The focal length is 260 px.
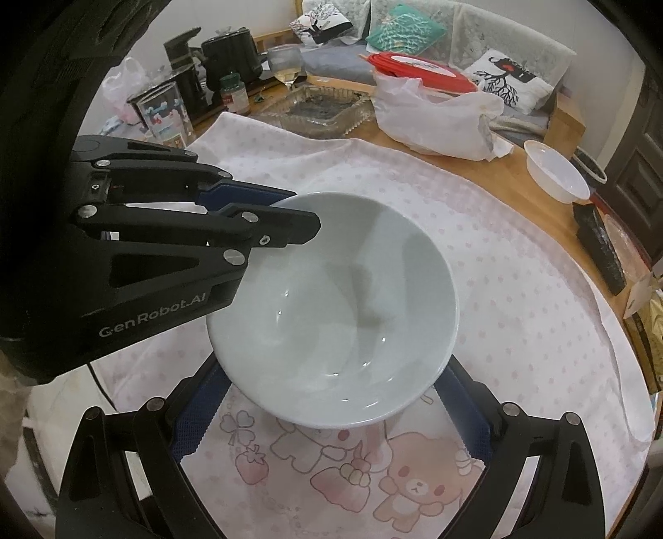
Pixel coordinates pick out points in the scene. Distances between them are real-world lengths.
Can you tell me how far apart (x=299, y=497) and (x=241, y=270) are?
0.566 ft

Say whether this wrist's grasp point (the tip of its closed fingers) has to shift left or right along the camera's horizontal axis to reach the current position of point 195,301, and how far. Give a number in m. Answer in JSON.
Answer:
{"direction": "left", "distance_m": 0.040}

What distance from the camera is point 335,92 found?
0.359m

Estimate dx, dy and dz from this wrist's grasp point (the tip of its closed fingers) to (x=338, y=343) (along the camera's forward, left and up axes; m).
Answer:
(0.004, -0.003, 0.004)

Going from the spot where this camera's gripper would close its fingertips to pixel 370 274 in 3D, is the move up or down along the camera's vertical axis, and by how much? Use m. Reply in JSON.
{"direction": "up", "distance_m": 0.041}

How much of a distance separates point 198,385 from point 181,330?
0.155m

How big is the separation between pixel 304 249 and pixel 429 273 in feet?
0.217

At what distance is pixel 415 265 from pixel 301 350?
0.071 m

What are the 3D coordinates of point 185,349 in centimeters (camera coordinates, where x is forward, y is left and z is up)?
(19.5, 12.9, -5.9)

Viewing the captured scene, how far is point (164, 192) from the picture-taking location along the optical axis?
0.318ft

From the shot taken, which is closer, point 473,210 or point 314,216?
point 314,216

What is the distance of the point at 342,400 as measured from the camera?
0.106 metres

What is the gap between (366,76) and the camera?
84.8 centimetres

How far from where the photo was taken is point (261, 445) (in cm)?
15.8

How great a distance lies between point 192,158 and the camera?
0.362ft

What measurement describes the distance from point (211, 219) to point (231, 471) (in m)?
0.184

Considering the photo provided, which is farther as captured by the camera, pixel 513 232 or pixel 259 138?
pixel 259 138

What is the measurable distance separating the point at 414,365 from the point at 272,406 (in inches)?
2.54

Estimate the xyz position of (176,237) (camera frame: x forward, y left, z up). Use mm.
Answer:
(70, 49, 14)

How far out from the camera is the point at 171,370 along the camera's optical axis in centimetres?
18.5

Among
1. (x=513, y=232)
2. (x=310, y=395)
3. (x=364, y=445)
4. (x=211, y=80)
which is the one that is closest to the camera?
(x=310, y=395)

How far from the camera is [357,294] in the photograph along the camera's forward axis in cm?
14.1

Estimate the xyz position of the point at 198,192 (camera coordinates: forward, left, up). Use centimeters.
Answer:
(10.2, 6.1, 4.2)

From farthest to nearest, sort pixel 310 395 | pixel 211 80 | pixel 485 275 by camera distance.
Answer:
pixel 211 80 → pixel 485 275 → pixel 310 395

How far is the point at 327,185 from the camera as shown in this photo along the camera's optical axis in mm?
276

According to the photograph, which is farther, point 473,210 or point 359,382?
point 473,210

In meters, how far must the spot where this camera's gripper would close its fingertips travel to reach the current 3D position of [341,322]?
0.018
